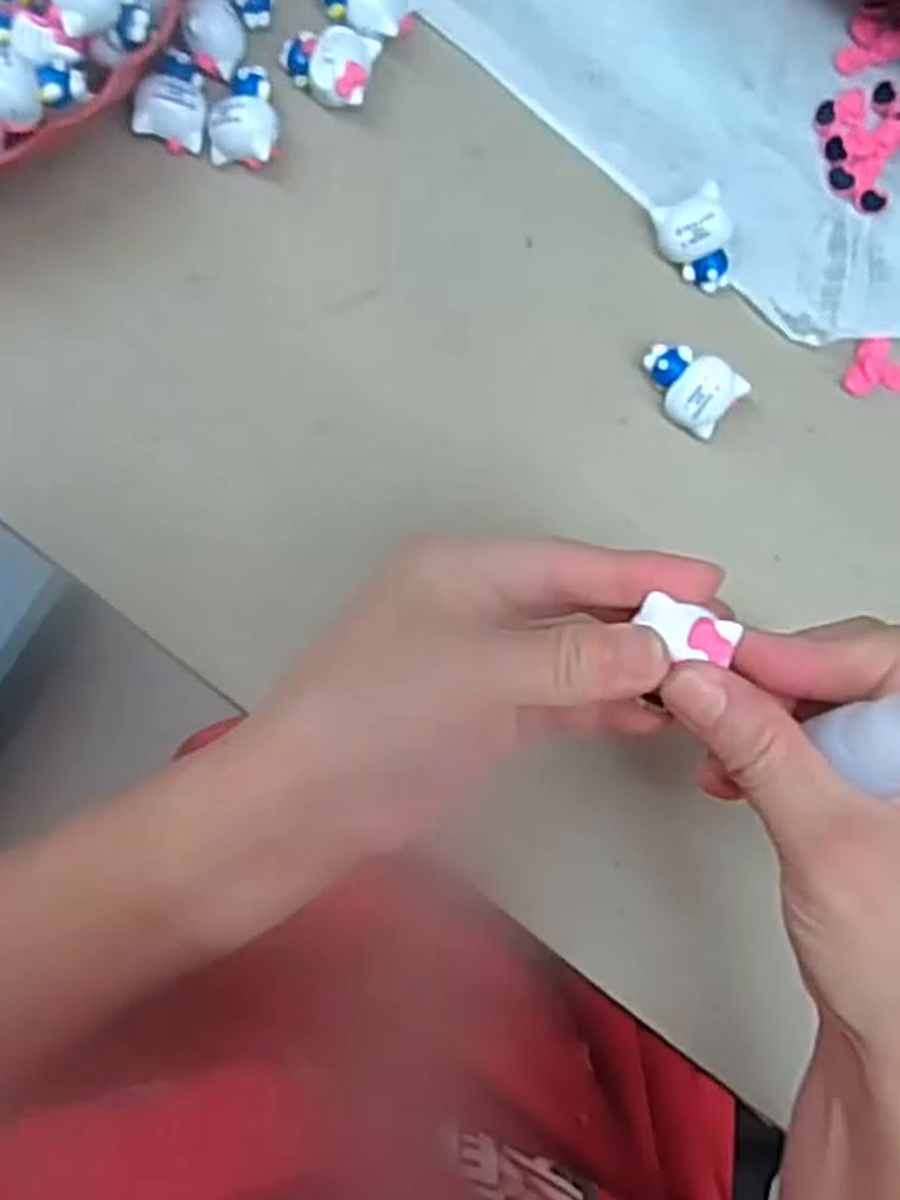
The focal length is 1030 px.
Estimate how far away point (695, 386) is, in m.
0.359
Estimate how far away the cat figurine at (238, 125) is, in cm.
37.6
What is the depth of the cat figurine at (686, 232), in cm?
37.0
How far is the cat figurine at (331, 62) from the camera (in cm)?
37.7
